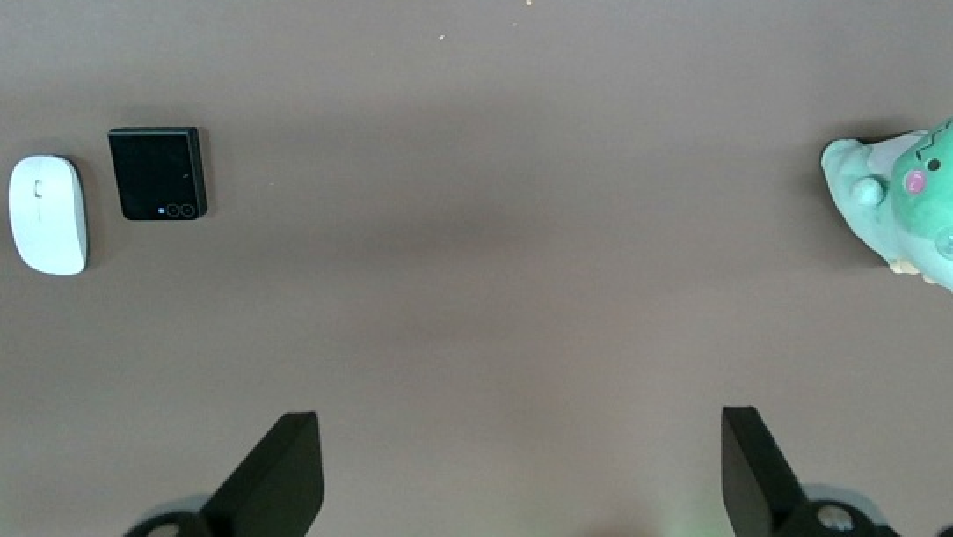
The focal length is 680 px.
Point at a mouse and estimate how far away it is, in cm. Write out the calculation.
Location: (44, 189)
Opposite edges: (41, 155), (53, 274)
Apparent span = √((53 - 41)² + (274 - 155)²) = 120 px
Actual span ≈ 11.1 cm
Distance from the camera = focal length · actual span / apparent span = 680 · 11.1 / 120 = 62.9 cm
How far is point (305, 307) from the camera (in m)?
0.645
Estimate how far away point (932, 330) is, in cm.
64.7
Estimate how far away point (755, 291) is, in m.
0.637
